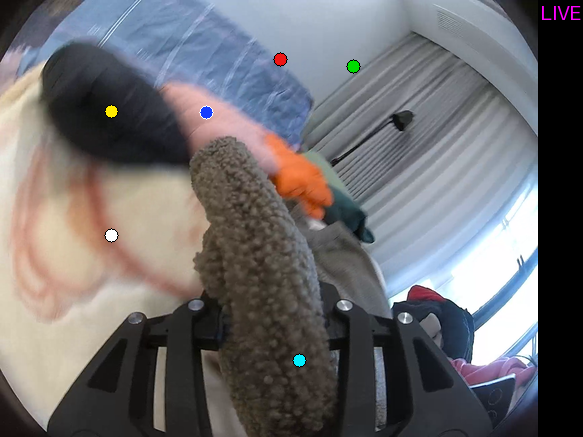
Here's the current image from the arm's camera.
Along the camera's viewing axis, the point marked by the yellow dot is 14.4 centimeters out.
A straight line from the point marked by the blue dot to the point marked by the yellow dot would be 17.8 centimeters long.
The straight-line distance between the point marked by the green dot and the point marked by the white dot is 195.6 centimeters.
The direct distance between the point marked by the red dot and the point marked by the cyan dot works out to 145.5 centimeters.
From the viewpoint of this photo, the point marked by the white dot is 13.9 centimeters away.
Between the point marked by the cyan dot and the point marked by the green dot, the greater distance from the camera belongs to the point marked by the green dot.
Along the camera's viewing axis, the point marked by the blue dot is 30.0 centimeters out.
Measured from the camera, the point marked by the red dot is 106.8 centimeters away.
